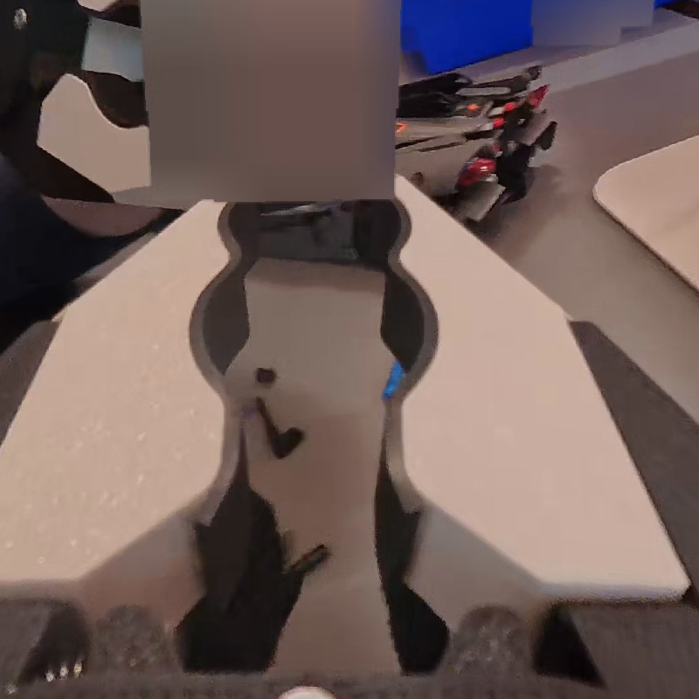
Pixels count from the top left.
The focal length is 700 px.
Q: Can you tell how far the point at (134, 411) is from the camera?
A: 0.081 m from the camera.
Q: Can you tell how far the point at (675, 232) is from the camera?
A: 0.341 m from the camera.
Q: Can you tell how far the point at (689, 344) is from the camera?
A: 0.296 m from the camera.
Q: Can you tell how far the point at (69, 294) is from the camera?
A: 0.457 m from the camera.
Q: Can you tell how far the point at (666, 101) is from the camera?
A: 0.441 m from the camera.
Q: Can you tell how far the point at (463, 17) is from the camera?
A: 0.547 m from the camera.
